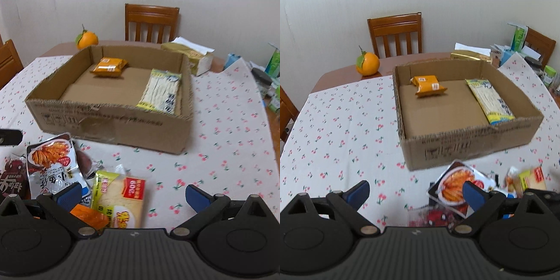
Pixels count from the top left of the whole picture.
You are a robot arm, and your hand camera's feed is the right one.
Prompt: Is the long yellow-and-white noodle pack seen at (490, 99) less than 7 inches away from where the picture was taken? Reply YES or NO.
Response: NO.

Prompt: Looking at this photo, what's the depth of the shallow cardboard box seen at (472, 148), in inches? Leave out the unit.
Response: 9.3

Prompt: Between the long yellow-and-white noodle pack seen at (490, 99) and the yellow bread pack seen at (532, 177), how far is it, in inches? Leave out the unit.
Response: 7.6

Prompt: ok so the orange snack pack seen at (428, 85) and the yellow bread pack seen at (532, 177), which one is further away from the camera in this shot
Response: orange snack pack

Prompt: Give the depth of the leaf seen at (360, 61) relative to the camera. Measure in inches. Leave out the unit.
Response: 17.1

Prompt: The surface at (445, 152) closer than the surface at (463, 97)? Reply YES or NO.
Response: YES.

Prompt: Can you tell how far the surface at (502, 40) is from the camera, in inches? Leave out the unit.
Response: 44.5

